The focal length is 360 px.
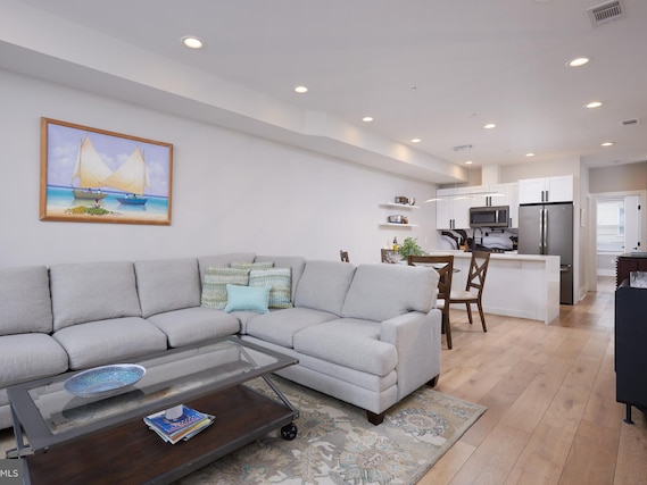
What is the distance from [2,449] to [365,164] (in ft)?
17.5

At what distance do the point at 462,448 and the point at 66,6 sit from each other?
3755mm

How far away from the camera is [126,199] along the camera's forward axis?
10.8ft

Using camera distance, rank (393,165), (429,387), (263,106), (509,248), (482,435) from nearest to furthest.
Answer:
(482,435), (429,387), (263,106), (393,165), (509,248)

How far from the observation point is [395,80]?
349 centimetres

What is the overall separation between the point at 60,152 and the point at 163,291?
1431mm

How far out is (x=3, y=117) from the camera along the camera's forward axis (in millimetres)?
2628

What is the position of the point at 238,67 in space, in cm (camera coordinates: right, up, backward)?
(-79, 161, -324)

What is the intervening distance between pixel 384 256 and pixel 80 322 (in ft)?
10.9

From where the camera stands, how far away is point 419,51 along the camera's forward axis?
299 centimetres

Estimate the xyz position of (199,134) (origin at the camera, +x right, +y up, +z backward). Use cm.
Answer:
(-137, 119, -386)

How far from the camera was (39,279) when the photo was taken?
2.54 metres

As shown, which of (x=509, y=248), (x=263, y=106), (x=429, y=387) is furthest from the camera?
(x=509, y=248)

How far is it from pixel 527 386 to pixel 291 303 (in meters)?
2.08

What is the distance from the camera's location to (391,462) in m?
1.88

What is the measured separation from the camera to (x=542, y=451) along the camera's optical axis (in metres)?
2.03

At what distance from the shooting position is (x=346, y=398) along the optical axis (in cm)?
234

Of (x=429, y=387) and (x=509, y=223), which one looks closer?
(x=429, y=387)

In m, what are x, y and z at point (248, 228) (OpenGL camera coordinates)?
(-0.93, 0.17, -4.32)

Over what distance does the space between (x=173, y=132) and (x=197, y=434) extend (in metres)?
2.99

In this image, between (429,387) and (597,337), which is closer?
(429,387)

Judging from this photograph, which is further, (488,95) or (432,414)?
(488,95)

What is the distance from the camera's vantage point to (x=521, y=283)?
5.17m
